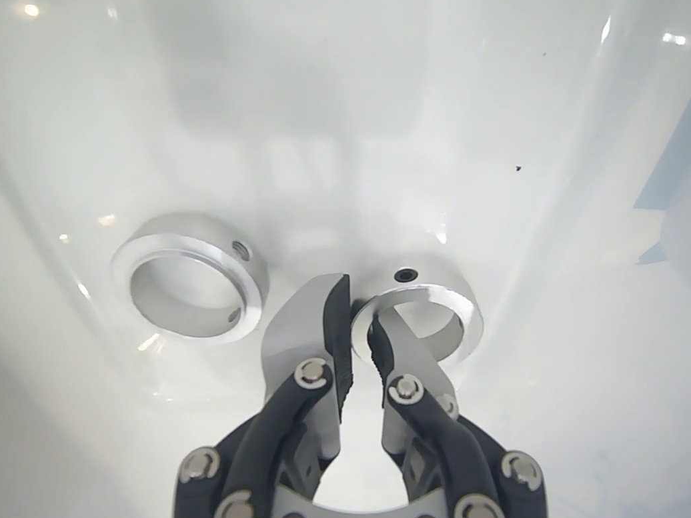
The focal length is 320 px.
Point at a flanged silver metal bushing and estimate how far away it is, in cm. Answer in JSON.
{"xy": [188, 272], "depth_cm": 10.8}
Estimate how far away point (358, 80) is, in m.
0.080
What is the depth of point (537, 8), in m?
0.072
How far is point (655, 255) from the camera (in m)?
0.125
